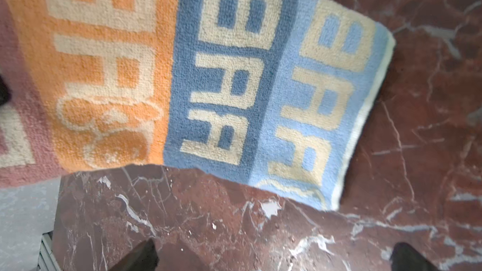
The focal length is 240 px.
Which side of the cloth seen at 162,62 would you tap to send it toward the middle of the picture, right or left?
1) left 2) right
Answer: 1
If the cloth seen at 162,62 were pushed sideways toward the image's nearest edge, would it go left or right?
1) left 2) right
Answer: 1
